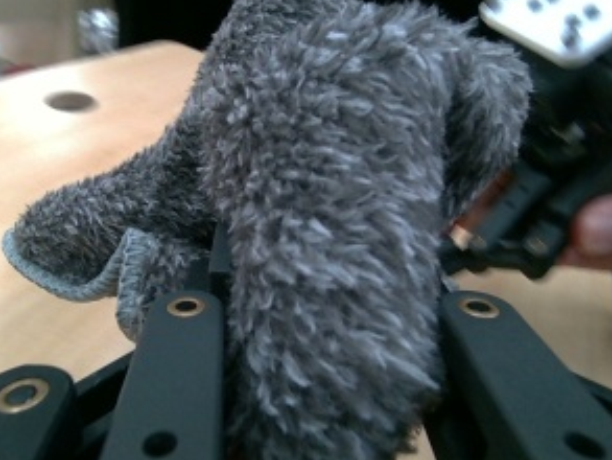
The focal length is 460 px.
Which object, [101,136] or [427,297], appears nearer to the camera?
[427,297]

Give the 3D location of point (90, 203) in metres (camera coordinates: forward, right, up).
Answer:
(0.126, -0.063, 0.008)

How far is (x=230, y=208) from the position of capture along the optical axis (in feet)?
0.277

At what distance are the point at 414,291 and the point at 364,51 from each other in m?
0.042

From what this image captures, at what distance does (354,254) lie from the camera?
72mm

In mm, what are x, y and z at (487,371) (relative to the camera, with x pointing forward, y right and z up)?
(63, 24, -19)

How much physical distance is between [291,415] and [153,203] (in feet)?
0.245

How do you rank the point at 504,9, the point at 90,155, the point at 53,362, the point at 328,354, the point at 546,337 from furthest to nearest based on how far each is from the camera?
the point at 90,155, the point at 546,337, the point at 53,362, the point at 504,9, the point at 328,354

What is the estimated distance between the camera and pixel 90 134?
401 millimetres

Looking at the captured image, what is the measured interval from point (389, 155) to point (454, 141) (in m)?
0.021

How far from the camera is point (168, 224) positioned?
0.120 m

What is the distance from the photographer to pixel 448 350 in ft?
0.242

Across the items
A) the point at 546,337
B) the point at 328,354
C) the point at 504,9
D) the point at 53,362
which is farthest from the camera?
the point at 546,337

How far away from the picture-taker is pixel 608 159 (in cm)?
20.3

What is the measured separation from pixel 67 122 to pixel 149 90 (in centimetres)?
11.7

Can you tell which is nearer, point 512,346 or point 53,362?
point 512,346

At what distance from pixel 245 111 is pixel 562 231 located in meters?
0.162

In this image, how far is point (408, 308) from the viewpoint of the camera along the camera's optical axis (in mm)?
72

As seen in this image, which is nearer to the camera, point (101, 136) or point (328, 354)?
point (328, 354)

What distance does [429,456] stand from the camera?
23.6cm

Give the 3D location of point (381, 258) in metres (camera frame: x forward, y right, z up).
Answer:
(0.073, 0.012, -0.004)

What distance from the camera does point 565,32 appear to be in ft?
0.575

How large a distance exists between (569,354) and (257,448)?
0.318 m
